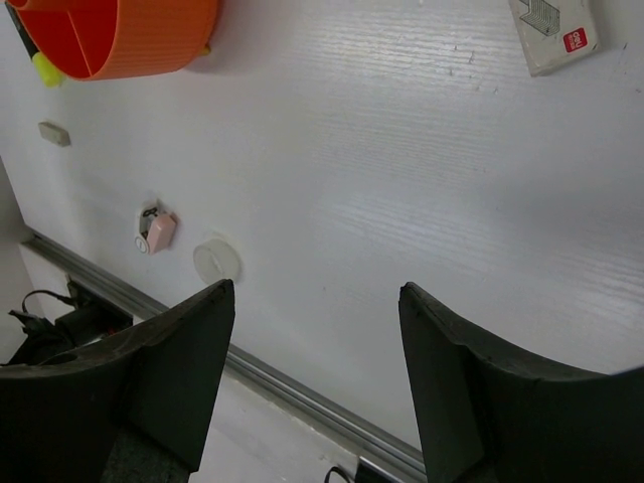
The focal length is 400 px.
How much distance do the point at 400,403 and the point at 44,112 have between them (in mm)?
585

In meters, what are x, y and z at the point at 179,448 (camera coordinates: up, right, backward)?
(-0.052, -0.038, -0.098)

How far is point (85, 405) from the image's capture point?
0.198 feet

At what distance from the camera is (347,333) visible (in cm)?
36.2

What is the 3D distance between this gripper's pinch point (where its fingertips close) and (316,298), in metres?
0.222

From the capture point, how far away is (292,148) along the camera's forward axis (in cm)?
31.8

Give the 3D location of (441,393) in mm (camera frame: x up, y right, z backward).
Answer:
(-36, 26, -92)

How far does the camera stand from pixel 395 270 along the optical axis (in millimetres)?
305

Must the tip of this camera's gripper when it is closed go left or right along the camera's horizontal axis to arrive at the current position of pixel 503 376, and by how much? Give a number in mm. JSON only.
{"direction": "right", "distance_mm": 33}

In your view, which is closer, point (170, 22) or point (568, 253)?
point (568, 253)

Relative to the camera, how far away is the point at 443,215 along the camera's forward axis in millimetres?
266

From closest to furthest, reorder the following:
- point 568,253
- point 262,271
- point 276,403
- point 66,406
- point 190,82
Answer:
1. point 66,406
2. point 568,253
3. point 190,82
4. point 262,271
5. point 276,403

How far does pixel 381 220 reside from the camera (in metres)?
0.296

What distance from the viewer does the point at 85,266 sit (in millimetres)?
666

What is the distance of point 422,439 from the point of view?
0.112 meters

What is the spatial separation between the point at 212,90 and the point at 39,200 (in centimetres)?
51.2

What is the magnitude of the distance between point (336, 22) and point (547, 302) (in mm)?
226

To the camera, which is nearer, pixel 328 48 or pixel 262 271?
pixel 328 48

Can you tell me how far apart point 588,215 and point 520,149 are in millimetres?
52

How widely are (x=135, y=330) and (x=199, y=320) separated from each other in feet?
0.061

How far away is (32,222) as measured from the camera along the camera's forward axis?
72.7cm

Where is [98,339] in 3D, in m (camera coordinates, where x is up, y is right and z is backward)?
(-0.169, -0.389, -0.654)

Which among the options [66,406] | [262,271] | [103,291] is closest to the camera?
[66,406]

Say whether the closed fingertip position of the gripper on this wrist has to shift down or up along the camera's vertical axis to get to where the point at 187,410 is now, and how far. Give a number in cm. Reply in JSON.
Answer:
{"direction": "down", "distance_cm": 2.6}

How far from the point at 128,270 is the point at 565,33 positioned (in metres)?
0.579

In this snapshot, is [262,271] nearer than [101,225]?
Yes

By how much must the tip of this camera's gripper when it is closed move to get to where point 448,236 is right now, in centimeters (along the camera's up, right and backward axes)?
(2.0, 8.6, -12.1)
